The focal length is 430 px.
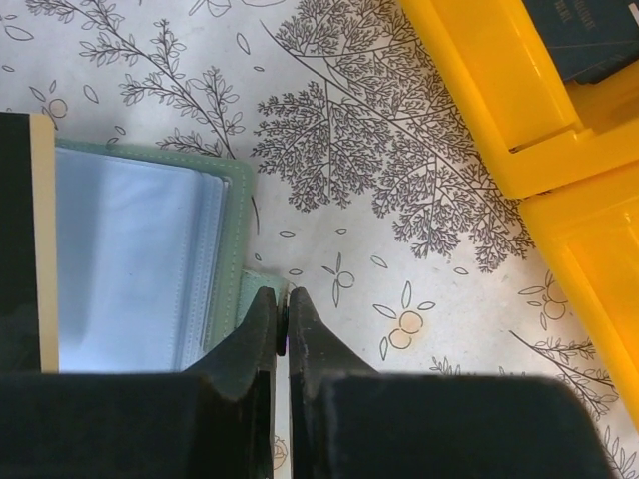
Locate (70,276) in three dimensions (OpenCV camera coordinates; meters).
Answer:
(-0.093, 0.014, 0.154)

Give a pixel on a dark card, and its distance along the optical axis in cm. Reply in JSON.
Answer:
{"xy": [618, 30], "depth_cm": 16.8}

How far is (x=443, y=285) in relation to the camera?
17.6 centimetres

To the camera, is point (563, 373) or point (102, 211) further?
point (563, 373)

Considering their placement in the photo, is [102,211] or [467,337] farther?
[467,337]

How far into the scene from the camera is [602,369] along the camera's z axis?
18.3 centimetres

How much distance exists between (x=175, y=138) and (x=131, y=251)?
4.7 centimetres

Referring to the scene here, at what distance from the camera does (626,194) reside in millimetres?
124

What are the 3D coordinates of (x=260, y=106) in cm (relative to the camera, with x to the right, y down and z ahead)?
(-2.3, -5.2, 16.7)

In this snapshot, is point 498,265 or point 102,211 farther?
point 498,265

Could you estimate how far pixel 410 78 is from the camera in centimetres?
17.0

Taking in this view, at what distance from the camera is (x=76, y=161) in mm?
150

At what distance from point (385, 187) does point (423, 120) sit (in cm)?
3.0

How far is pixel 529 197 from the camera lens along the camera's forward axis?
0.470ft

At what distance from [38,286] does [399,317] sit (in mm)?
128

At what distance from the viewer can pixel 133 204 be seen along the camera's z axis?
0.154 metres

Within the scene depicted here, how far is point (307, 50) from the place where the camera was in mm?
167
